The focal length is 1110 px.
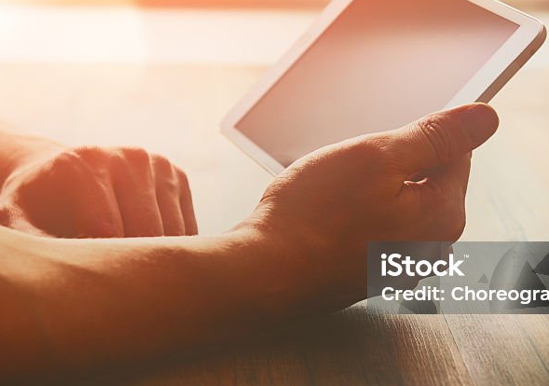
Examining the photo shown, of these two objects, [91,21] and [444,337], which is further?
[91,21]

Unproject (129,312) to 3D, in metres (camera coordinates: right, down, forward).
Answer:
(-0.09, 0.08, 0.70)

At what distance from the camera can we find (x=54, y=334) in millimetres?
663

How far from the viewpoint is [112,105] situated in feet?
4.81

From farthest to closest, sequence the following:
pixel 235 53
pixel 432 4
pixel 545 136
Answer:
1. pixel 235 53
2. pixel 545 136
3. pixel 432 4

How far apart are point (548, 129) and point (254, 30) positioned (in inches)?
27.7

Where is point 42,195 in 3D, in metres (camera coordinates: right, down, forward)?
(-0.17, 0.00, 0.81)

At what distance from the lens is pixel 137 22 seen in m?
2.00

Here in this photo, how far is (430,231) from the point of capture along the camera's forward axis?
773mm

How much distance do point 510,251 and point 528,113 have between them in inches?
22.8

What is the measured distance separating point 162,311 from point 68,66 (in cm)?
104

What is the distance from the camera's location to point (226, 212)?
1.05 metres

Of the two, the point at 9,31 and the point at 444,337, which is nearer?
the point at 444,337

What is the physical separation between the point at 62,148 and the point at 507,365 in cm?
38

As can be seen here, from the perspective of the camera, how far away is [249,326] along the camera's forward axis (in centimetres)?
75

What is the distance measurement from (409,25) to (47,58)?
2.98 feet

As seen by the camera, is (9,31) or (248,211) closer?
(248,211)

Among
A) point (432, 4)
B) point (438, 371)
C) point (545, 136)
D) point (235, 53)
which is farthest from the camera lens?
point (235, 53)

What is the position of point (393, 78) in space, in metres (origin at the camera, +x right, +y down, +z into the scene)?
(0.10, -0.10, 0.94)

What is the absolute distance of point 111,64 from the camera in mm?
1710

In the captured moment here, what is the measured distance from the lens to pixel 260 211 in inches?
30.6

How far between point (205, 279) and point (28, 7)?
58.6 inches

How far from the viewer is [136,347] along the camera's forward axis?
2.30 ft
